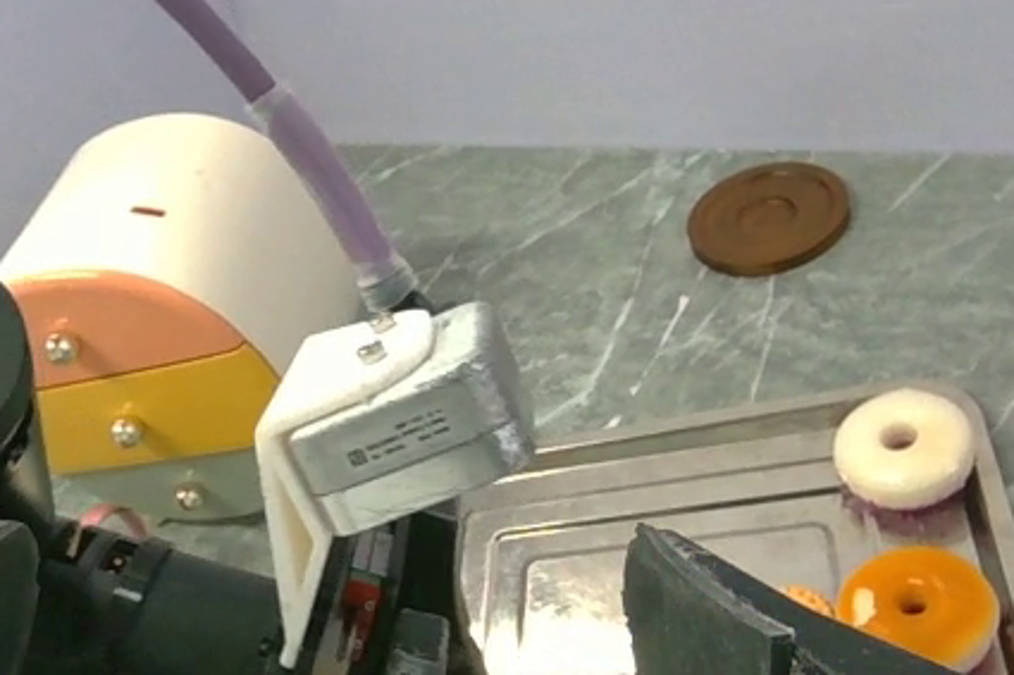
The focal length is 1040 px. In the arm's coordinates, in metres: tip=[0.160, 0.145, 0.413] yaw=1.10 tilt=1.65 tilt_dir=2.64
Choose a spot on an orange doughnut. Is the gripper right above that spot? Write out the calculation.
Orange doughnut: pixel (919, 604)
Going straight down, the gripper lands: below the image
Error right in the image ≈ 0.126 m
Error up in the image ≈ 0.201 m
Image right, in the arm's axes = (cos(yaw), sin(yaw)) = (cos(1.10), sin(1.10)) = (0.454, 0.891)
Image up, in the arm's axes = (-sin(yaw), cos(yaw)) = (-0.891, 0.454)
Move = error right × image right + error up × image up = 0.126 × (0.454, 0.891) + 0.201 × (-0.891, 0.454) = (-0.122, 0.204) m
Target = tip + move = (0.160, 0.145) + (-0.122, 0.204) = (0.038, 0.349) m
Distance to move = √((-0.122)² + 0.204²) = 0.238 m
Lined up (within 0.02 m)? 0.238 ≥ 0.02, so no
